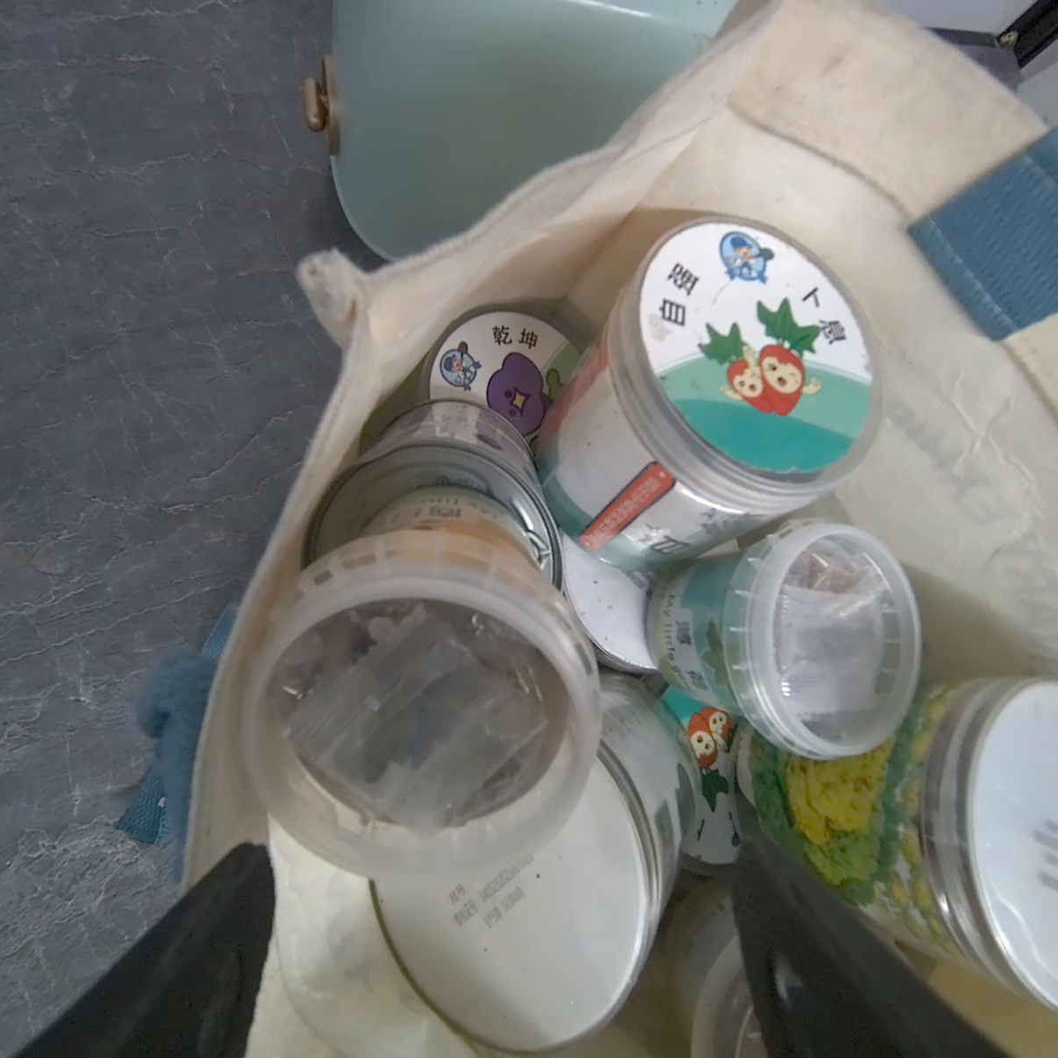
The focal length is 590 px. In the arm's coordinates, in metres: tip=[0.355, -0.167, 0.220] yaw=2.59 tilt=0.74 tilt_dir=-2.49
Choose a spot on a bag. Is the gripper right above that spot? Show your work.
Bag: pixel (988, 476)
Where the gripper would land: (368, 734)
Gap right in the image ~ 0.180 m
Gap up in the image ~ 0.086 m
Image right, in the arm's axes = (cos(yaw), sin(yaw)) = (cos(2.59), sin(2.59)) = (-0.852, 0.524)
Image up, in the arm's axes = (-sin(yaw), cos(yaw)) = (-0.524, -0.852)
Move = gap right * image right + gap up * image up = 0.180 * (-0.852, 0.524) + 0.086 * (-0.524, -0.852) = (-0.198, 0.021) m
Goal = tip + move = (0.355, -0.167) + (-0.198, 0.021) = (0.157, -0.146) m
Distance to move = sqrt((-0.198)**2 + 0.021**2) = 0.199 m
Lined up (within 0.02 m)? 0.199 >= 0.02, so no
